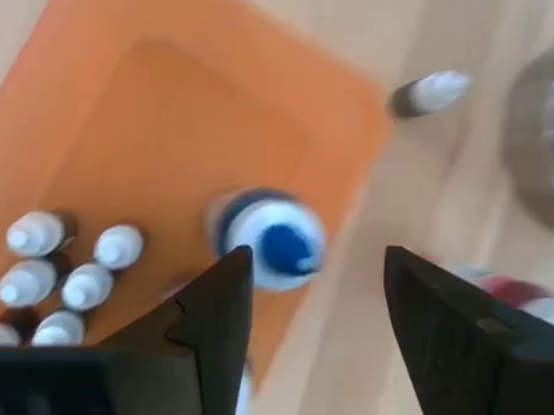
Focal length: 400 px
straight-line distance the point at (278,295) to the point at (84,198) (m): 0.11
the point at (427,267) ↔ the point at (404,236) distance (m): 0.16
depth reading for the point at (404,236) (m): 0.24
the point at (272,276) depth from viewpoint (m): 0.12
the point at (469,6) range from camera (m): 0.25
